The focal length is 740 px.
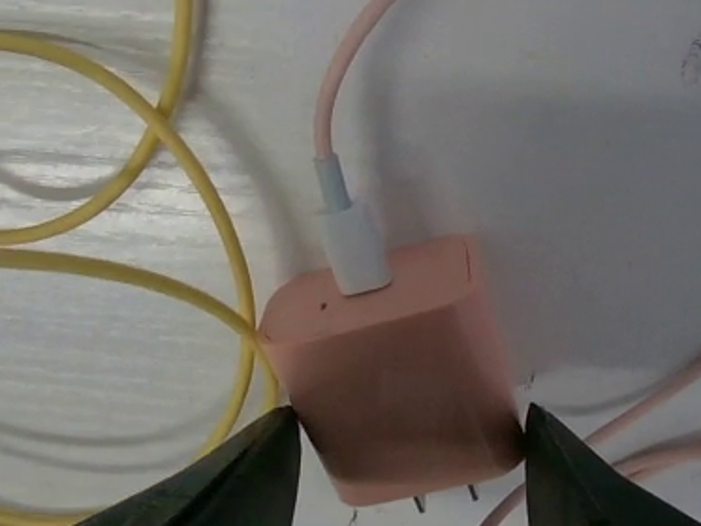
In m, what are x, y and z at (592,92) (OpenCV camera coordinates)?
(0.044, -0.030, 0.131)

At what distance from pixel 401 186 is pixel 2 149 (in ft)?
0.24

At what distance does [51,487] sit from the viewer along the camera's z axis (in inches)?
7.41

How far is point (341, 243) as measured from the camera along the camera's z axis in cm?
13.3

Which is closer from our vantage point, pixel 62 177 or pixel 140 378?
pixel 62 177

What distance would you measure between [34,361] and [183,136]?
6.6 cm

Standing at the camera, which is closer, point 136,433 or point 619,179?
point 619,179

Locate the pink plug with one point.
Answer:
[393,380]

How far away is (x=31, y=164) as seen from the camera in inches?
5.82

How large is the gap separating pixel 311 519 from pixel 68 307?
0.08m

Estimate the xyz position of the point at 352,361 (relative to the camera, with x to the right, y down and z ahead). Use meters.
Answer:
(0.001, 0.017, 0.130)

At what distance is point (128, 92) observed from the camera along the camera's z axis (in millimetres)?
137

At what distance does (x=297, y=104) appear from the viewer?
0.452ft

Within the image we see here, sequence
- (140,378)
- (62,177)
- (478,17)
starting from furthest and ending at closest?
(140,378) → (62,177) → (478,17)

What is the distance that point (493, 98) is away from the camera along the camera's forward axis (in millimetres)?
134

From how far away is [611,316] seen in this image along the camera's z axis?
0.15 meters

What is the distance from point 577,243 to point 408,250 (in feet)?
0.11

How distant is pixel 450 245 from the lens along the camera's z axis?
0.464 ft
